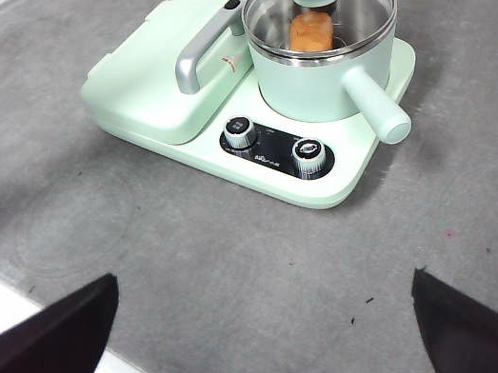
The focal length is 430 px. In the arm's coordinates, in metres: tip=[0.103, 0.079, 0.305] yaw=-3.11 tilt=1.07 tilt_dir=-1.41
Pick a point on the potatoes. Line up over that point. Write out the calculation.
Potatoes: pixel (311, 31)
Spot straight below the gripper: below the image
Error right in the image ≈ 0.018 m
Error up in the image ≈ 0.338 m
Image right, in the arm's axes = (cos(yaw), sin(yaw)) = (cos(-3.11), sin(-3.11)) = (-1.000, -0.032)
Image up, in the arm's axes = (-sin(yaw), cos(yaw)) = (0.032, -1.000)
Move = error right × image right + error up × image up = 0.018 × (-1.000, -0.032) + 0.338 × (0.032, -1.000) = (-0.007, -0.339) m
New position = tip + move = (0.103, 0.079) + (-0.007, -0.339) = (0.096, -0.260) m
Length of the move = √((-0.007)² + (-0.339)²) = 0.339 m
Already lined up (within 0.02 m)? 0.339 ≥ 0.02, so no
